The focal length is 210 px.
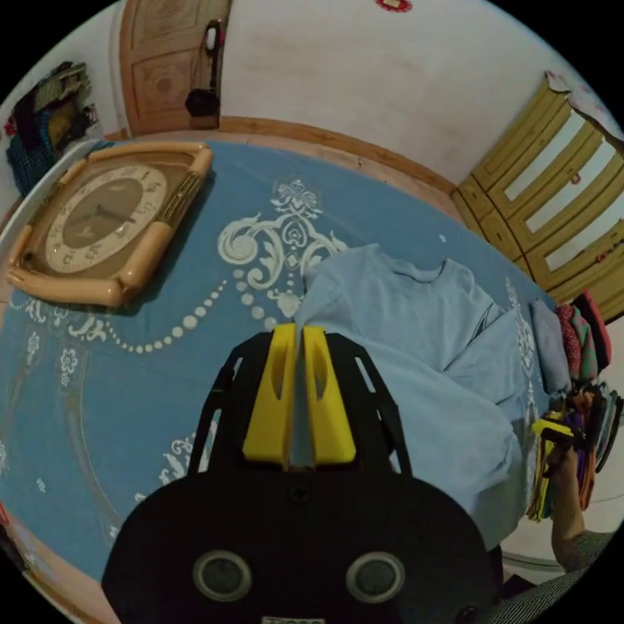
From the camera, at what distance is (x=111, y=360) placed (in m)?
0.198

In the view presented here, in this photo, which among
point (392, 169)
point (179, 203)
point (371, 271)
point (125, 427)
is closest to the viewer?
point (125, 427)

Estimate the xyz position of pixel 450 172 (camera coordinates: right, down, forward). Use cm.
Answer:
(151.9, -156.2, 178.2)

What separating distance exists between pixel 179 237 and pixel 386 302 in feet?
1.172

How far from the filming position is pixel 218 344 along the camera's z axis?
253 mm

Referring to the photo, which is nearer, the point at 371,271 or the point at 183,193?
the point at 183,193

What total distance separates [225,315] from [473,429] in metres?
0.462

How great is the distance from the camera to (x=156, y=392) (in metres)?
0.206

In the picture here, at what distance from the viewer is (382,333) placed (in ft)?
1.063

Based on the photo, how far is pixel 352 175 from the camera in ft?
1.579

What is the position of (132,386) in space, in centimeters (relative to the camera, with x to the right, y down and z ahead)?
(-22.7, 8.8, 19.8)

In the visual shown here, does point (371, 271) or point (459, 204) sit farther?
point (459, 204)

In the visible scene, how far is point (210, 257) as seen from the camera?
0.972 feet

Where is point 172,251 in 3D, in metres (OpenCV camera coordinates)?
(-0.214, -0.099, 0.282)

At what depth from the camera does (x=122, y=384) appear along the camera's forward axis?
193 mm

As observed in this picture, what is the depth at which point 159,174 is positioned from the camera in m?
0.298

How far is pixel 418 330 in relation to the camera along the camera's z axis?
350 millimetres

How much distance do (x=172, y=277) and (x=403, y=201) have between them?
557mm

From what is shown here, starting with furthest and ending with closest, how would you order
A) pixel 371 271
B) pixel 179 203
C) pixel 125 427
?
pixel 371 271 → pixel 179 203 → pixel 125 427

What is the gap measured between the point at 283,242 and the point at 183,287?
171mm

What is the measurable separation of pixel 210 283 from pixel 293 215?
19.5 cm

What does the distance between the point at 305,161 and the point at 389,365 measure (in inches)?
19.53

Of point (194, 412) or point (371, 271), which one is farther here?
point (371, 271)
